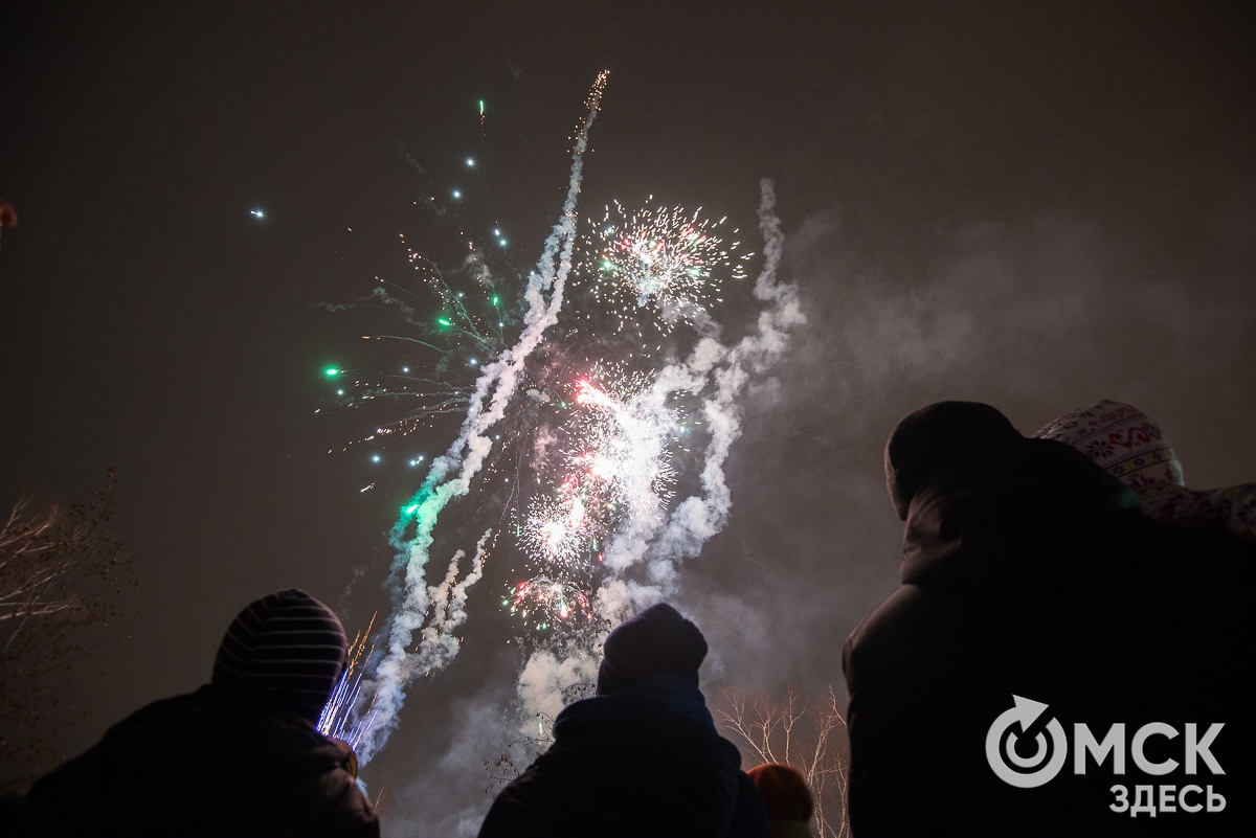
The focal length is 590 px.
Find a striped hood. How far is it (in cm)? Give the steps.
Location: (283, 653)
Edges: (214, 662), (346, 644)
Size in the image = √((346 − 214)² + (662 − 644)²) = 133 px
Actual size ≈ 19.8 cm
Depth = focal length × actual size / size in the image = 590 × 19.8 / 133 = 87.8 cm
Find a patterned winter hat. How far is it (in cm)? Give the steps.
Location: (1119, 443)
Edges: (1060, 416), (1185, 480)
Size in the image = √((1185 − 1060)² + (480 − 416)²) = 140 px
Actual size ≈ 22.4 cm
Depth = focal length × actual size / size in the image = 590 × 22.4 / 140 = 94.4 cm
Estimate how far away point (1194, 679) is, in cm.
56.4
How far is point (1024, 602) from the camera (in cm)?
62.6
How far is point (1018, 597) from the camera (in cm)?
63.1
